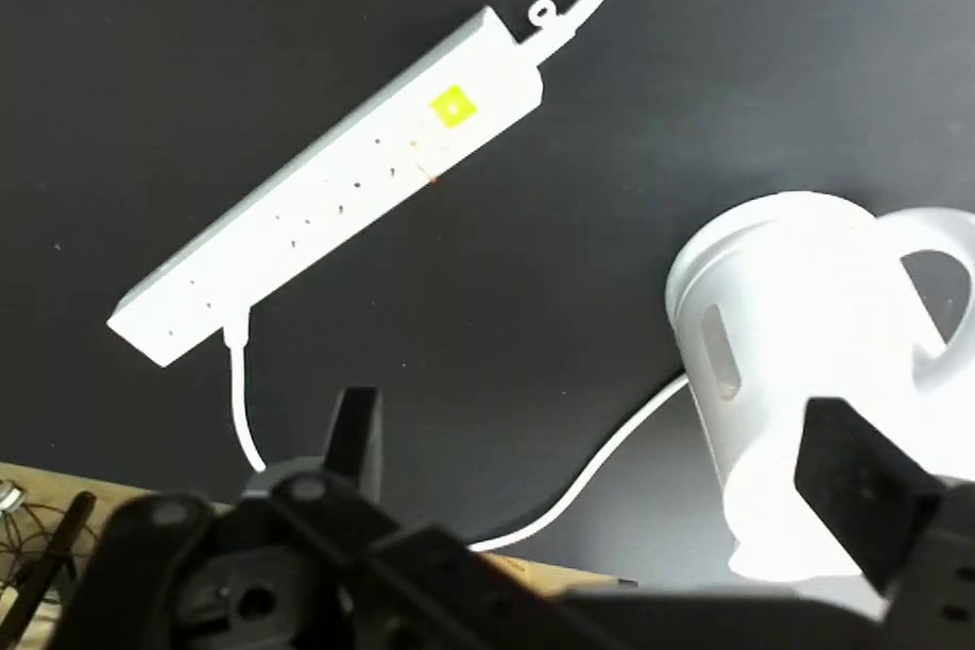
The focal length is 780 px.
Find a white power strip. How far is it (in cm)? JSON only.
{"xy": [468, 89], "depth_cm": 41.2}
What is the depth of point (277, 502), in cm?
11.3
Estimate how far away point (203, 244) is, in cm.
50.3
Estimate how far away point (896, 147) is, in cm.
44.6
